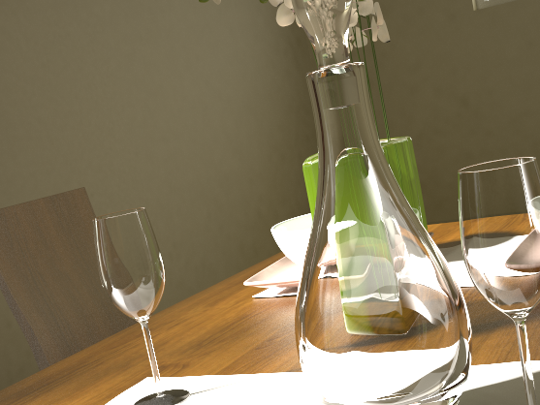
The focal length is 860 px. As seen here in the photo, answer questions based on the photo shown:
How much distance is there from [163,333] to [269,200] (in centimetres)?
488

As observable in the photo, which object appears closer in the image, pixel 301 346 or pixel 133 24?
pixel 301 346

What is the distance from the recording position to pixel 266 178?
246 inches

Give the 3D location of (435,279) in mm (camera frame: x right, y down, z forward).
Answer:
(138, 64, 714)

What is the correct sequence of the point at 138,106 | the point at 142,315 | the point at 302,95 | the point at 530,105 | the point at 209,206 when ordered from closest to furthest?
the point at 142,315, the point at 138,106, the point at 209,206, the point at 530,105, the point at 302,95

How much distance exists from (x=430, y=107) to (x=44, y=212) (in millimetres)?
5116

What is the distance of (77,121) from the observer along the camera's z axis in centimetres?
462

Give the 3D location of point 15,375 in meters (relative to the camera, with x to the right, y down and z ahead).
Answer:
(-1.21, 0.82, 4.03)

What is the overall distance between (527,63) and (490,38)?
1.09 ft

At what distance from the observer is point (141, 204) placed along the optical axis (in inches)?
197

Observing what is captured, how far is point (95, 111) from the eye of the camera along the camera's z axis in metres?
4.76

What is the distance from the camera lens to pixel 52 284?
6.13 feet

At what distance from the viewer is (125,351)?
51.8 inches

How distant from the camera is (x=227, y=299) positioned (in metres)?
1.55

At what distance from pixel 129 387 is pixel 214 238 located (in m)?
4.49

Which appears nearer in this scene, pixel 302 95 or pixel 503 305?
pixel 503 305

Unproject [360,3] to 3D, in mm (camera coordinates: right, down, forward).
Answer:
(105, -232, 1027)

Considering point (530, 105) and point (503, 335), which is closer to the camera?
point (503, 335)

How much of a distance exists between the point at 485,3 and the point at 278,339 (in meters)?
5.71

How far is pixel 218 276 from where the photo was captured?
559 centimetres

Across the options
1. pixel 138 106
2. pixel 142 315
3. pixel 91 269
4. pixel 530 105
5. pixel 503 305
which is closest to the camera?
pixel 503 305

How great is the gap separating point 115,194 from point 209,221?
91 centimetres

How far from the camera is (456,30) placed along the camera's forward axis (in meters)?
6.49
